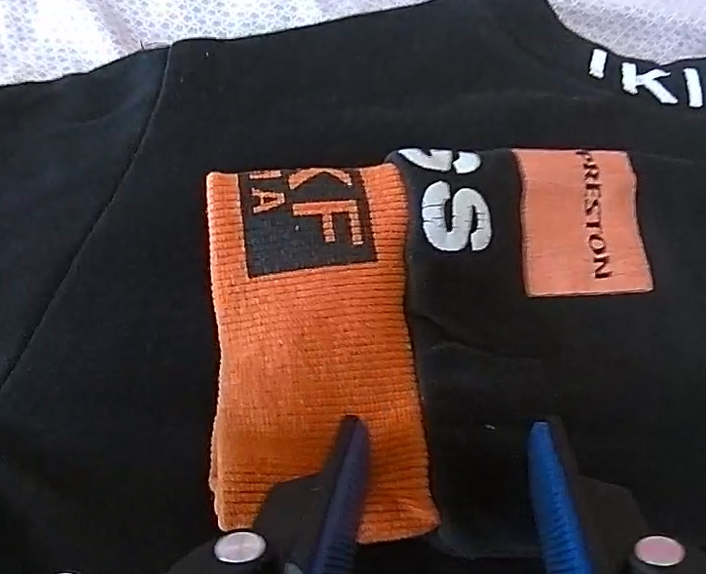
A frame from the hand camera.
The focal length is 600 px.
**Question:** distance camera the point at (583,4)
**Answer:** 9 in

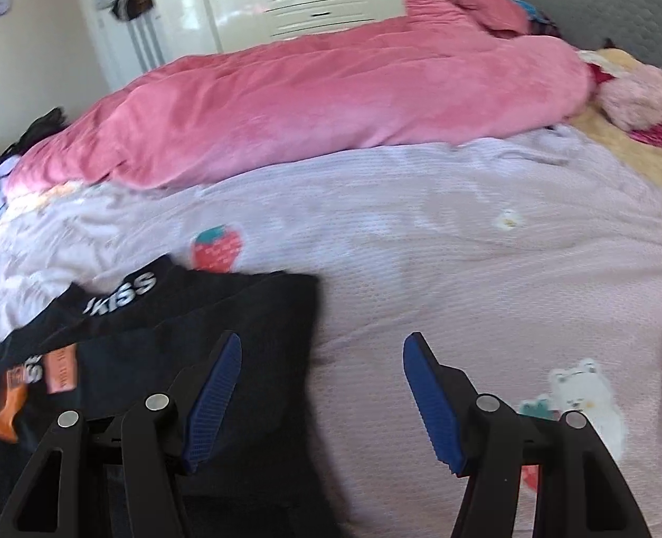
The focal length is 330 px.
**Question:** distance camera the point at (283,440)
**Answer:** 7 in

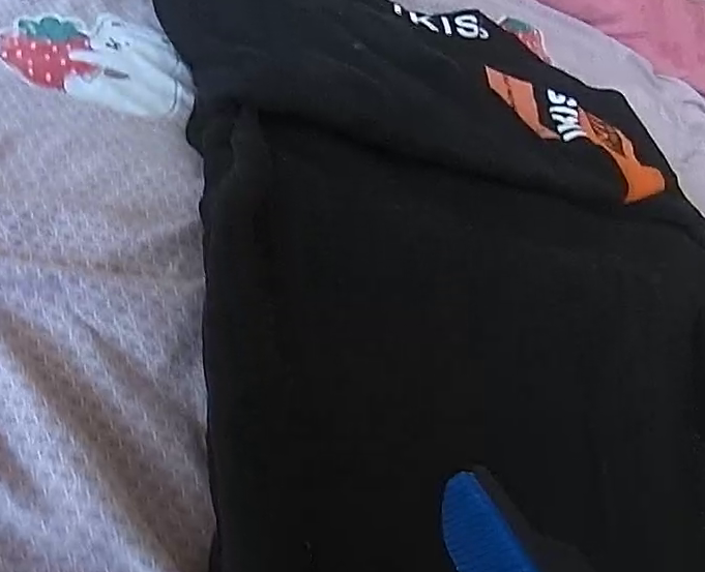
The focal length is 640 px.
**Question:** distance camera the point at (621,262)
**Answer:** 13 in

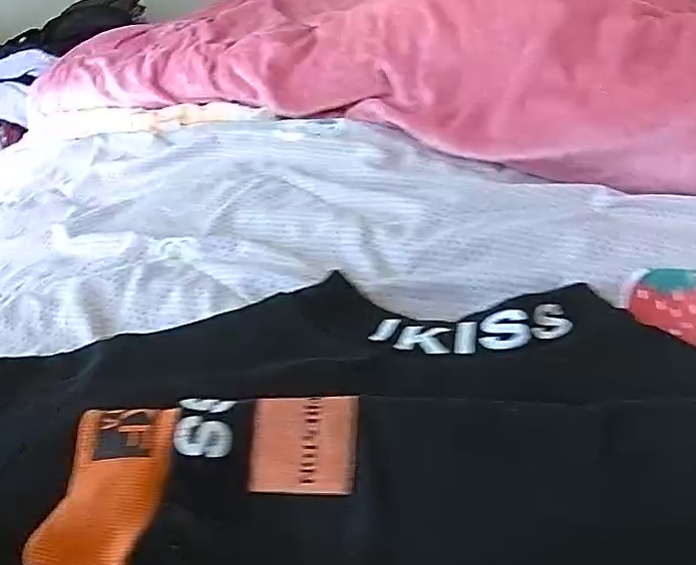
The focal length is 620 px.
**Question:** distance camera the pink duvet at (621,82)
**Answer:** 15 in

